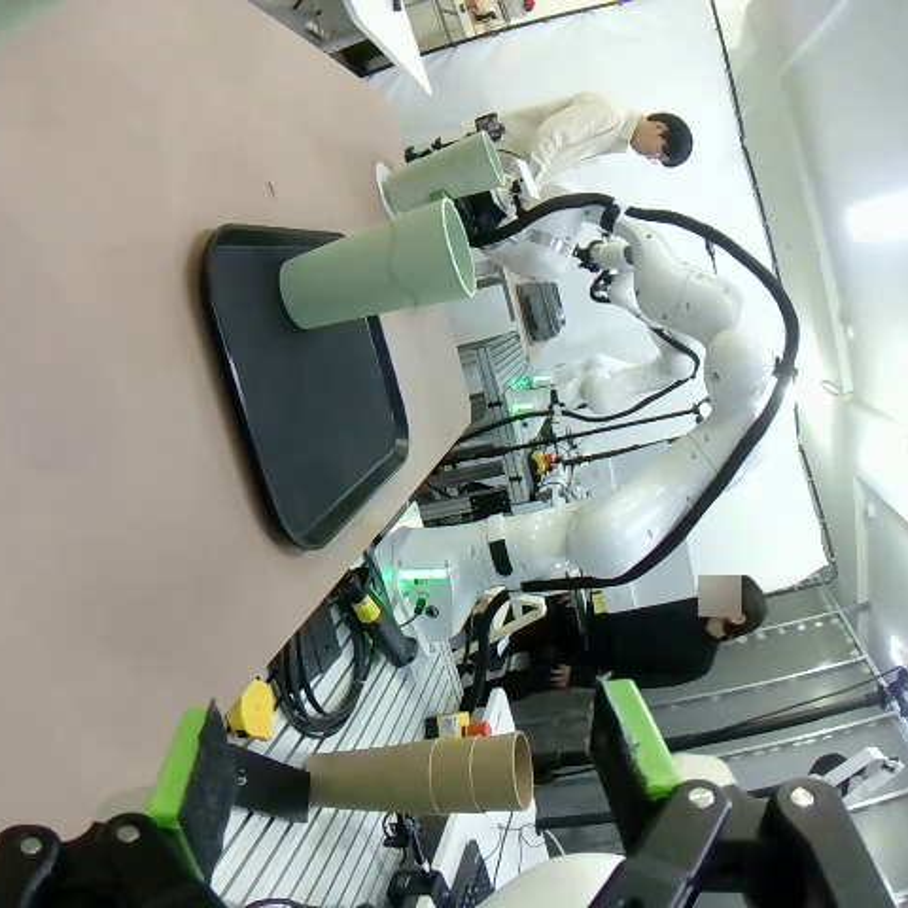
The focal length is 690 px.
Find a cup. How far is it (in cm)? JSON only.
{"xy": [411, 260], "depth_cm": 51.9}
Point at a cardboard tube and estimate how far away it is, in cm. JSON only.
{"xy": [377, 776], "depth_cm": 66.7}
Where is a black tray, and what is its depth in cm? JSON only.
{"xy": [318, 401], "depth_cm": 61.9}
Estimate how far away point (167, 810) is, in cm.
9.6
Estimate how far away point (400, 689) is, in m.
0.996
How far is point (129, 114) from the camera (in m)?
0.396
